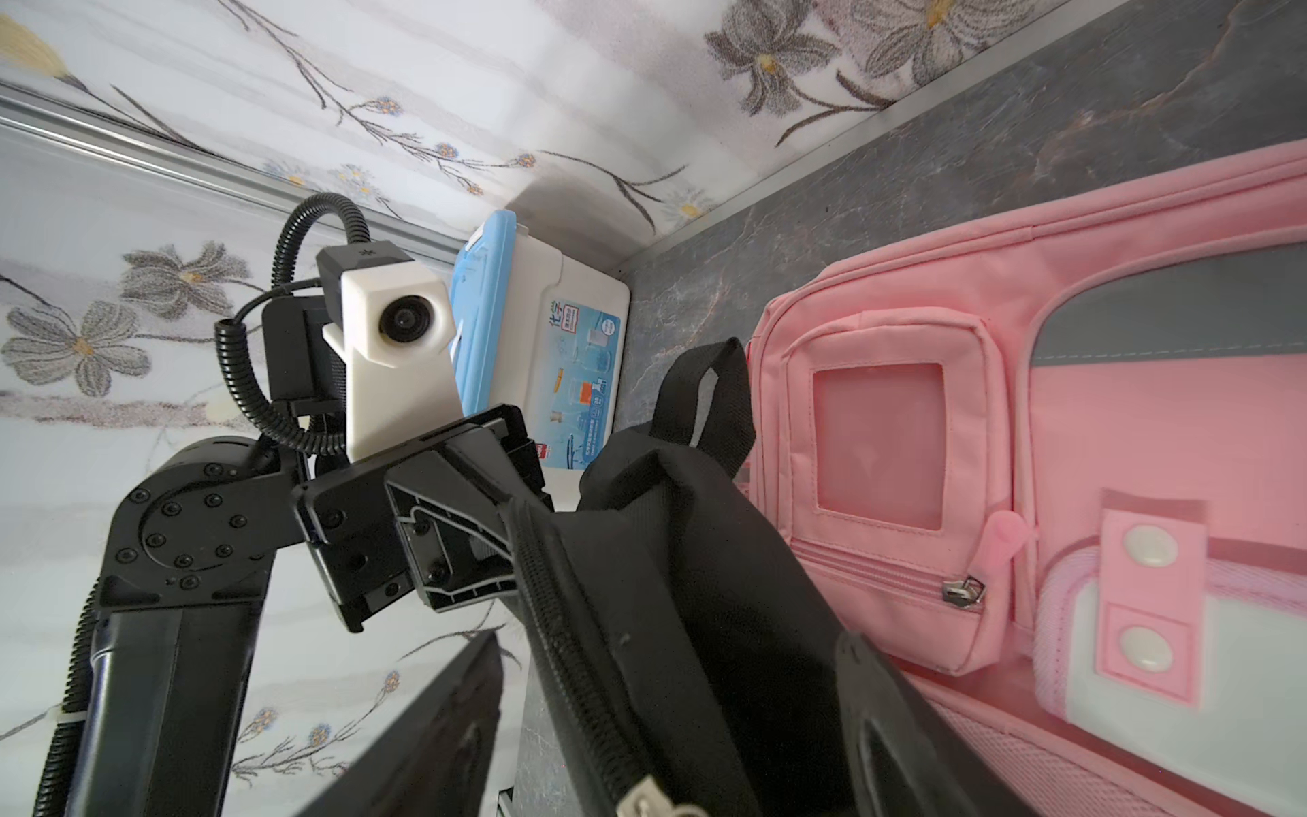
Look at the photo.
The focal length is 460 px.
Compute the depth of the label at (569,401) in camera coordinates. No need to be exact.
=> Roughly 22 inches from the viewpoint.
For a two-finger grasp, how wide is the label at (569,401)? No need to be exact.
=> Best guess: 4 inches.
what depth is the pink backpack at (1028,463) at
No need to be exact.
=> It's about 7 inches away.
